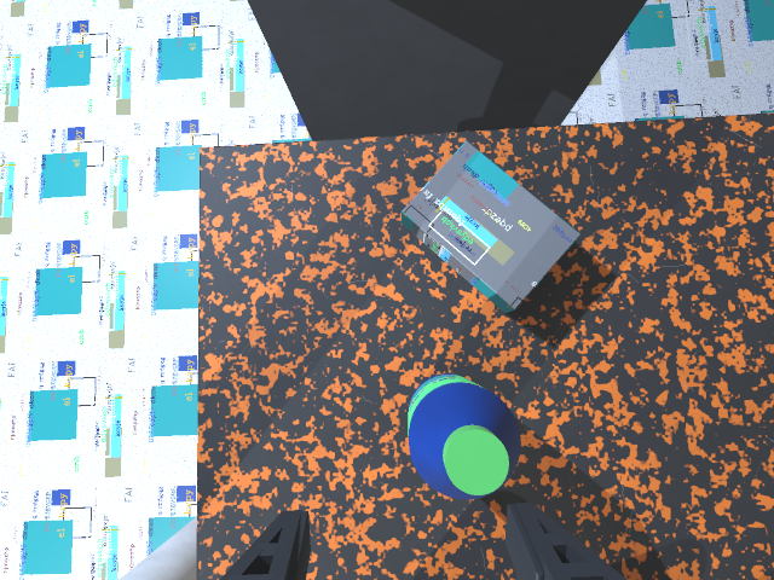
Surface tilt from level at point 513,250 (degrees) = 0°
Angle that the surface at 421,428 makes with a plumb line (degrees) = 32°
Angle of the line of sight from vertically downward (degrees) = 7°
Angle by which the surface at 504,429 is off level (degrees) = 58°
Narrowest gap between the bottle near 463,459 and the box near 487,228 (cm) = 6 centimetres
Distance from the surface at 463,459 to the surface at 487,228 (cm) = 19 centimetres
